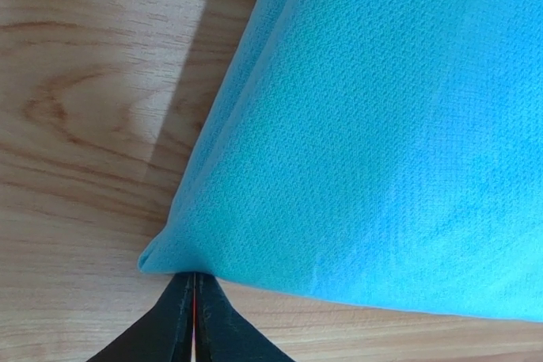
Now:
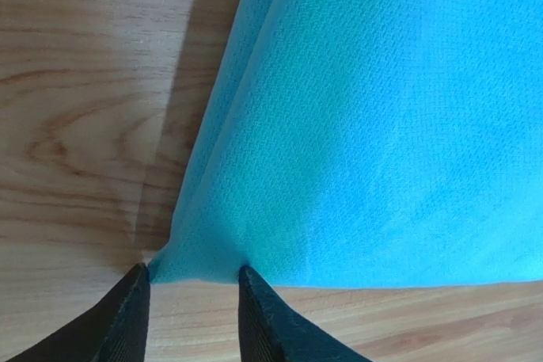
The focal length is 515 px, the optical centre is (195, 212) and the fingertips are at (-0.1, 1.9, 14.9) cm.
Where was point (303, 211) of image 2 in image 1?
[314, 213]
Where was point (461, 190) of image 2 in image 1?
[487, 209]
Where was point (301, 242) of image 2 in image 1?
[309, 248]
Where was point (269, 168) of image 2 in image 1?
[280, 161]
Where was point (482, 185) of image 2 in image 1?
[510, 206]
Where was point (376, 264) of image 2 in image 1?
[386, 280]
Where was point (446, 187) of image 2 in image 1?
[472, 203]
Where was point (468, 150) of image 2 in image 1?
[499, 165]
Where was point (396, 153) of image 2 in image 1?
[421, 156]
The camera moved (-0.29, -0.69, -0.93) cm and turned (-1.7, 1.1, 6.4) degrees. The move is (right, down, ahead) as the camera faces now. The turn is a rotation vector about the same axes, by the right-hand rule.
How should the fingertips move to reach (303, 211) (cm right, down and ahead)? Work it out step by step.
In image 1: (314, 213)
Lens distortion: small
With the camera's turn undone = (314, 213) rotated by (1.7, -1.1, -6.4) degrees = (302, 185)
Shift in y = 185 − 211 = -26 px
Pixels from centre = 185 − 212 = -27 px
Depth = (focal length × move down − pixels from centre × move ahead) / shift = (515 × (-0.69) − (-27) × (-0.93)) / (-26) = (-355.35 − 25.11) / (-26) = -380.46 / (-26) = 14.6 cm
Right of the camera = (x − centre x) × depth / focal length = (303 − 195) × 14.6 / 515 = 3.1 cm
Down from the camera = (y − centre y) × depth / focal length = (211 − 212) × 14.6 / 515 = 0.0 cm
Offset = (right, down, depth) − fingertips = (3.1, 0.0, 14.6) − (-0.1, 1.9, 14.9) = (3.2, -1.9, -0.3) cm
Between the fingers? maybe
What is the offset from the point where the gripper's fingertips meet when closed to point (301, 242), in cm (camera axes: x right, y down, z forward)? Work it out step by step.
In image 1: (309, 248)
Lens distortion: small
With the camera's turn undone = (309, 248) rotated by (1.7, -1.1, -6.4) degrees = (301, 220)
Shift in y = 220 − 242 = -22 px
Pixels from centre = 220 − 212 = 8 px
Depth = (focal length × move down − pixels from centre × move ahead) / shift = (515 × (-0.69) − 8 × (-0.93)) / (-22) = (-355.35 − (-7.44)) / (-22) = -347.91 / (-22) = 15.8 cm
Right of the camera = (x − centre x) × depth / focal length = (301 − 195) × 15.8 / 515 = 3.3 cm
Down from the camera = (y − centre y) × depth / focal length = (242 − 212) × 15.8 / 515 = 0.9 cm
Offset = (right, down, depth) − fingertips = (3.3, 0.9, 15.8) − (-0.1, 1.9, 14.9) = (3.4, -1.0, 0.9) cm
Between the fingers? maybe
